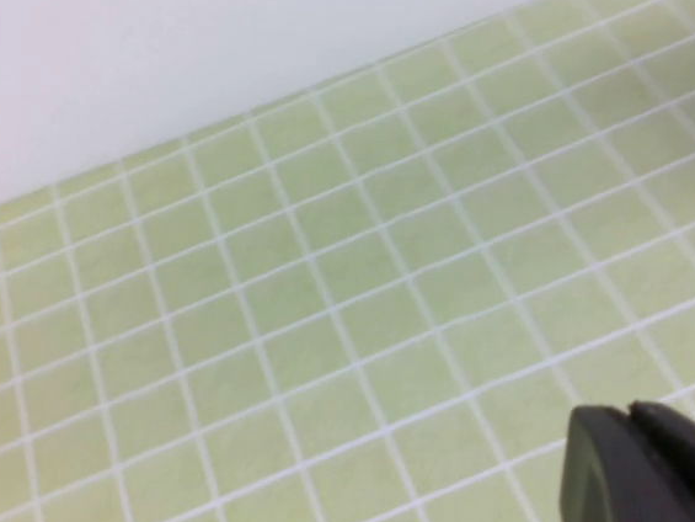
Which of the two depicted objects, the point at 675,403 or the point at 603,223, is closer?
the point at 675,403

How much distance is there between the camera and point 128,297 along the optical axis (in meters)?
0.497

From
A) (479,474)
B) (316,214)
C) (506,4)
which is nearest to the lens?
(479,474)

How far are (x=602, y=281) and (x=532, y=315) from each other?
0.046 metres

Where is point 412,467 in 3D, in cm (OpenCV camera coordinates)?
(3.5, 11.0, 39.9)

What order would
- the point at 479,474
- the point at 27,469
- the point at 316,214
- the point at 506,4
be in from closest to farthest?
the point at 479,474, the point at 27,469, the point at 316,214, the point at 506,4

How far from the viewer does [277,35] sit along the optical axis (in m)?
0.529

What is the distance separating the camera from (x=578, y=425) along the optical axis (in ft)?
0.361

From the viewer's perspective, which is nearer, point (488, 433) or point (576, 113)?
point (488, 433)

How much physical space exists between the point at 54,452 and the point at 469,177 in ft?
1.017

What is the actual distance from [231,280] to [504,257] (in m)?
0.175

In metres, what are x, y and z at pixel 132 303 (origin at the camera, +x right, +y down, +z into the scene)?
(-0.142, 0.028, 0.493)

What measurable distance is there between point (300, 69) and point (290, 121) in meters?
0.040

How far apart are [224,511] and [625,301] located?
0.826 feet

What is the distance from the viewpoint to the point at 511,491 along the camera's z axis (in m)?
0.384

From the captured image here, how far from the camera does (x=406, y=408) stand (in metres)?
0.417

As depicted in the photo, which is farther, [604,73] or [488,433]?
[604,73]

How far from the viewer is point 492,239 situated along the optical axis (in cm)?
46.7

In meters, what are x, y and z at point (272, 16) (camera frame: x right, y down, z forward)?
(-0.051, -0.168, 0.516)

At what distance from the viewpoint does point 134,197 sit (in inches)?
21.40

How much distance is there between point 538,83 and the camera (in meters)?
0.530

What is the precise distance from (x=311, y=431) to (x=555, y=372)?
139 mm

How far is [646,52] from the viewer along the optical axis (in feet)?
1.719
